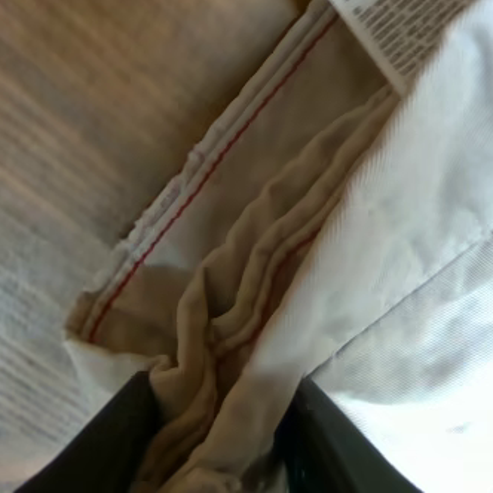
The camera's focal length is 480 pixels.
Question: In the wrist camera image, does the gripper need to move up or down to point straight at the cloth at (425, 248)? Reply in plain English.
Answer: That's a move up.

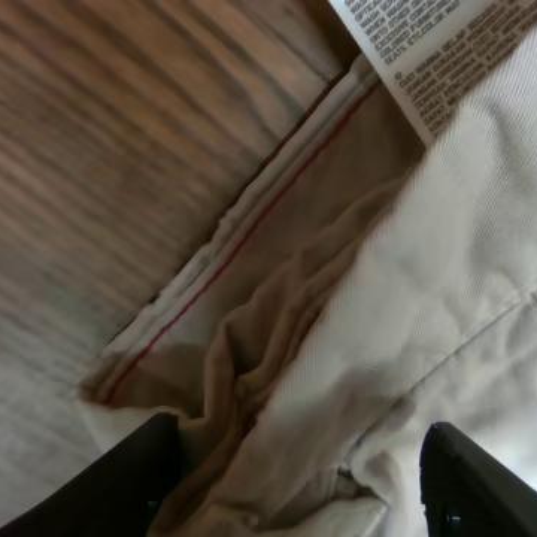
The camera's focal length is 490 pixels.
Question: In the wrist camera image, does the gripper need to move up or down to point straight at the white label? Reply in plain English.
Answer: That's a move up.

